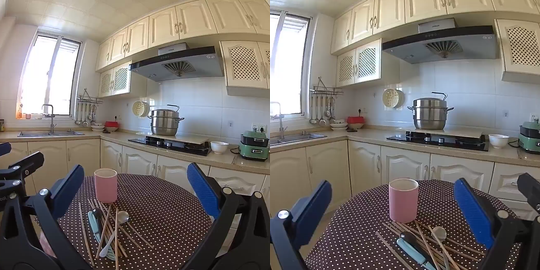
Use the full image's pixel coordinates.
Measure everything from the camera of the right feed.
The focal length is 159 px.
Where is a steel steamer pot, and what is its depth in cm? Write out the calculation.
Pixel: (430, 114)
Opposite edges: (413, 121), (447, 106)
Apparent size = √((447 − 413)² + (121 − 106)²) = 37 px
Real size ≈ 29.4 cm
Distance = focal length × real size / apparent size = 159 × 29.4 / 37 = 126.3 cm
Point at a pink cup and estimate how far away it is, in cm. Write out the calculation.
Pixel: (403, 200)
Opposite edges: (388, 200), (417, 200)
Apparent size = 417 − 388 = 29 px
Real size ≈ 7.7 cm
Distance = focal length × real size / apparent size = 159 × 7.7 / 29 = 42.2 cm
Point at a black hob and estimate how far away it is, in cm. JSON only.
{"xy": [437, 140], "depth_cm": 112.1}
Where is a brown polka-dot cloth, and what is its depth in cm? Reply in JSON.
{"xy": [360, 253], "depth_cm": 27.7}
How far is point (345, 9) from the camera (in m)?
1.48
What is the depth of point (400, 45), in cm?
108.3
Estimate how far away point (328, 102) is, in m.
1.83
